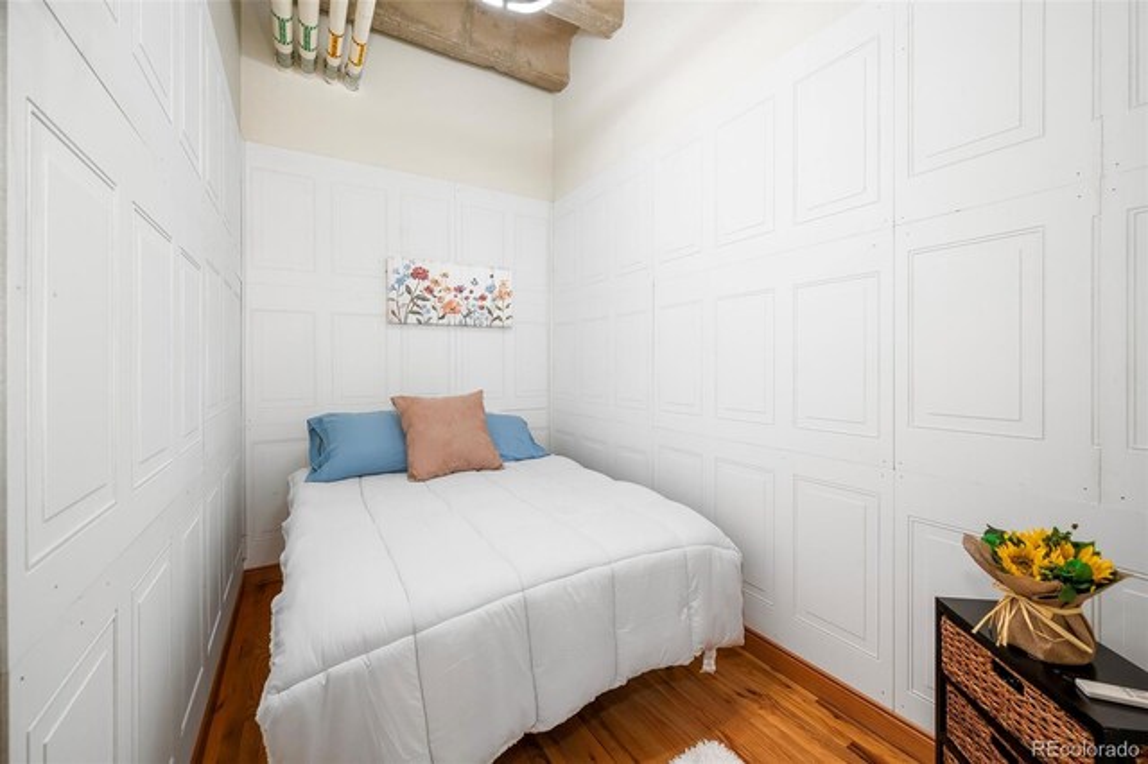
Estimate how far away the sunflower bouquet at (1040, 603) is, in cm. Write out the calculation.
Endpoints: (962, 536), (1124, 578)
True size ≈ 35.0 cm
Size in the image = √((1124 - 962)² + (578 - 536)²) = 167 px
Focal length ≈ 460 px
Distance from the camera = focal length × true size / size in the image = 460 × 35.0 / 167 = 96.4 cm
